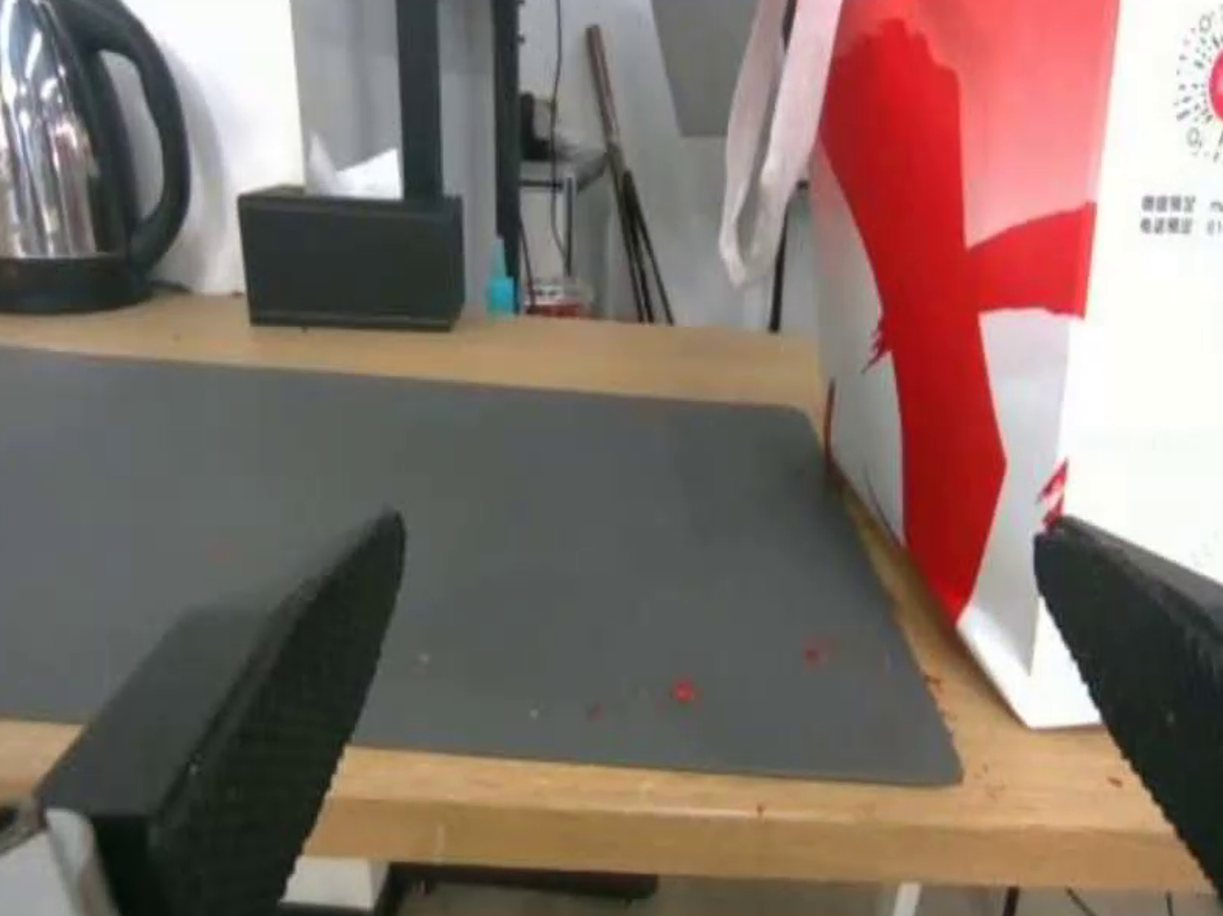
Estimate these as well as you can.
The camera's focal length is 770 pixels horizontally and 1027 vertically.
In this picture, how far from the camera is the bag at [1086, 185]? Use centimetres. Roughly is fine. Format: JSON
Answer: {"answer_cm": 28}
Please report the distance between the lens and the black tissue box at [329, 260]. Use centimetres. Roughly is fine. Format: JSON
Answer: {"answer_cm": 76}
